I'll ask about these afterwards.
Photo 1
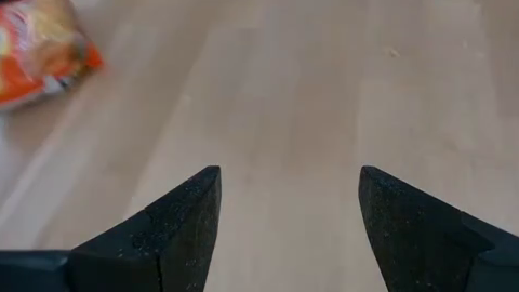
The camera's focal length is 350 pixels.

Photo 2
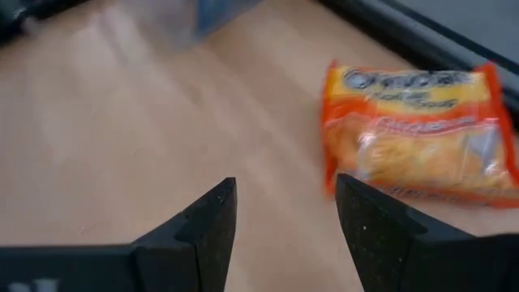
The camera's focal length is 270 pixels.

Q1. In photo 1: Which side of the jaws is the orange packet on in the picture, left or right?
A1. left

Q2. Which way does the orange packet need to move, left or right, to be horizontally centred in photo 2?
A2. left

